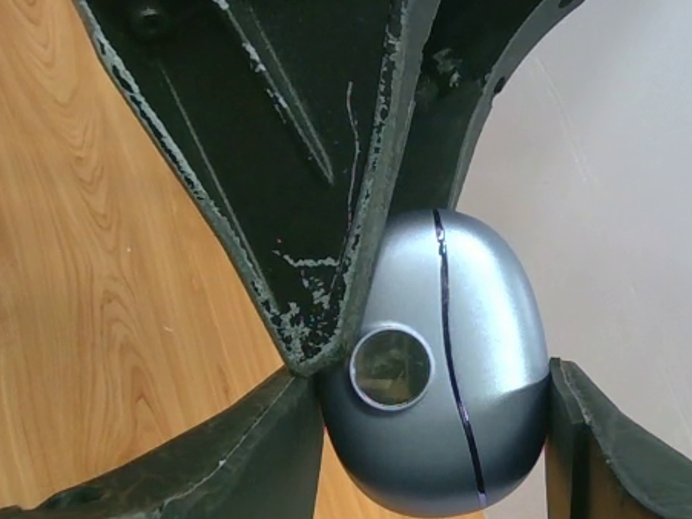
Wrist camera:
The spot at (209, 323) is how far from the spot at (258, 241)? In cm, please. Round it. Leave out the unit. 42
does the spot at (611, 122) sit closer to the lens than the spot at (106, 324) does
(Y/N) N
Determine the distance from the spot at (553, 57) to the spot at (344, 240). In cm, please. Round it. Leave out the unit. 56
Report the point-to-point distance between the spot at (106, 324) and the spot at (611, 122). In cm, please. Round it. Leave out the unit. 45
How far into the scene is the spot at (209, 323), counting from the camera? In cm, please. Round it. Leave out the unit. 54
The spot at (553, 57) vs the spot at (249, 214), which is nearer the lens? spot at (249, 214)
